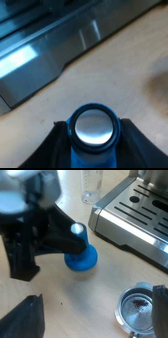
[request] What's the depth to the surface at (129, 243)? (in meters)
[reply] 0.360 m
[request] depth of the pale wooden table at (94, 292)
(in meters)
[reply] 0.343 m
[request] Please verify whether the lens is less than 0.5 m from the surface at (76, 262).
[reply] yep
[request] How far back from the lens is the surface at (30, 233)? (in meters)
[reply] 0.214 m
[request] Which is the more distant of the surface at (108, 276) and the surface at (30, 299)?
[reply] the surface at (108, 276)
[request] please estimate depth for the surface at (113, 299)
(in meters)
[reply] 0.335 m
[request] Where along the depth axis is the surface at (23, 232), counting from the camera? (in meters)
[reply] 0.208 m
